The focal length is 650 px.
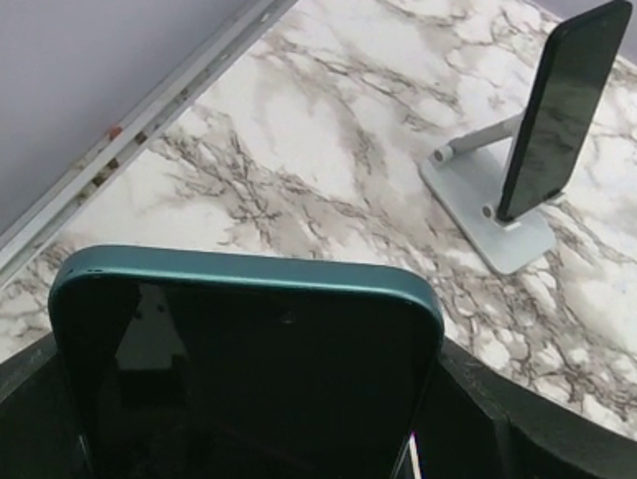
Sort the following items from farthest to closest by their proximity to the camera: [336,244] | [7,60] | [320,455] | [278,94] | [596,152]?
[596,152]
[278,94]
[336,244]
[7,60]
[320,455]

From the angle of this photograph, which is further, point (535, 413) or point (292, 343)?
point (292, 343)

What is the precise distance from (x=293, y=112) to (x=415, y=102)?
0.354 ft

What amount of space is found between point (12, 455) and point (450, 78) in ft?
1.747

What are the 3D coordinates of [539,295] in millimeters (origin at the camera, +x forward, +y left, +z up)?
(499, -167, -43)

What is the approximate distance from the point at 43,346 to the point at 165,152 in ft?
1.200

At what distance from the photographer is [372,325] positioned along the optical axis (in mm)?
119

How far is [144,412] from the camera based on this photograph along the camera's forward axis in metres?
0.132

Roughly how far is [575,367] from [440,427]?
1.318 feet

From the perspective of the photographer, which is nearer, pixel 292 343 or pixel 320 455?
pixel 292 343

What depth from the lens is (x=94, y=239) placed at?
0.429 meters

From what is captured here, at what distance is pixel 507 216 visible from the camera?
0.462m

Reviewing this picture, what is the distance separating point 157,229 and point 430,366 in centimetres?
34.9

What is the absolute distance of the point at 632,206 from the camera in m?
0.561

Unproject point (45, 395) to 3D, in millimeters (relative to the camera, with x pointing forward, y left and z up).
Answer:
(112, 49, -28)

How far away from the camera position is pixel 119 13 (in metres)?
0.419

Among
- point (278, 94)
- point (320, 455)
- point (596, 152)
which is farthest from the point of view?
point (596, 152)

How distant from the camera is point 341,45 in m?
0.561

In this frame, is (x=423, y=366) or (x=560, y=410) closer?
(x=560, y=410)

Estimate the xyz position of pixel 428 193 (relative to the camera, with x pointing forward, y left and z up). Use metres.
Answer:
(0.514, -0.086, 0.036)

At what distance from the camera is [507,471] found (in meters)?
0.084

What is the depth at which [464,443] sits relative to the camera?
0.337ft

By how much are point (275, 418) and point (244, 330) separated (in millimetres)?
27
